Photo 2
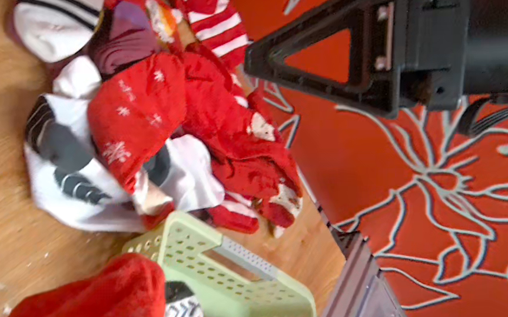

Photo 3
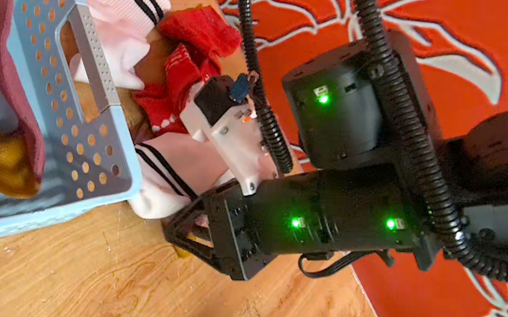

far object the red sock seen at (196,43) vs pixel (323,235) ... red sock seen at (196,43)
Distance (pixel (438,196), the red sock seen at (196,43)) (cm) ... 32.5
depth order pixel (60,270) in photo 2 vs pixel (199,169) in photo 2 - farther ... pixel (199,169) in photo 2
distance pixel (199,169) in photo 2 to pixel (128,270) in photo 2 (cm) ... 34.0
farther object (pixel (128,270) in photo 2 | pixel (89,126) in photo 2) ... pixel (89,126) in photo 2
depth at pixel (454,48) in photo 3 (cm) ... 62.5
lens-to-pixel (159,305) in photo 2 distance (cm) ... 9.5
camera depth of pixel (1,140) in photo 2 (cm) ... 30.6
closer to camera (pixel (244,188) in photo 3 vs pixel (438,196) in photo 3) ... pixel (438,196) in photo 3
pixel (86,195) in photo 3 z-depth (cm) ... 28.4
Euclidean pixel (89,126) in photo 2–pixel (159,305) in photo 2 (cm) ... 28.5
